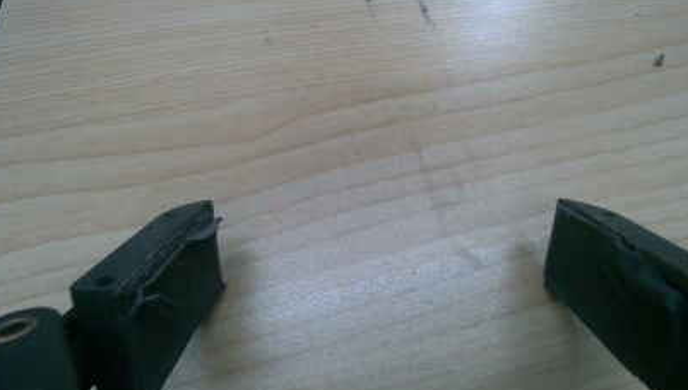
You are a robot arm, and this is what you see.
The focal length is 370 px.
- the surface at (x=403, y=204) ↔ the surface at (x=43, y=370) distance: 9.1 centimetres
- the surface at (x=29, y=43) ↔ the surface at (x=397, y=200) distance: 15.8 centimetres
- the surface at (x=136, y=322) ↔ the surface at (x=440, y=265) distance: 7.8 centimetres
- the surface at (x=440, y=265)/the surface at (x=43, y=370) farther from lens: The surface at (x=440, y=265)
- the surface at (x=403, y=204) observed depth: 11.6 centimetres
